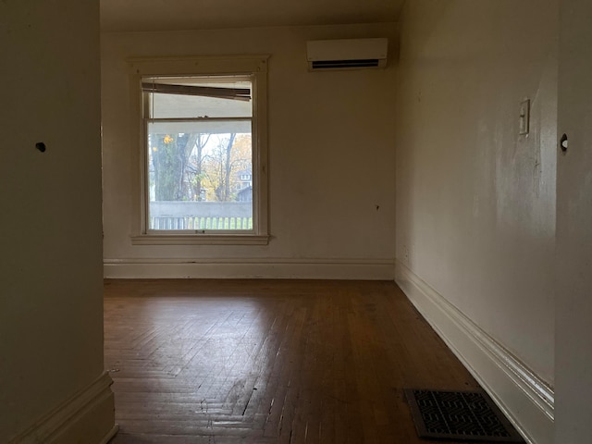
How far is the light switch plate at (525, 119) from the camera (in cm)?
136.7
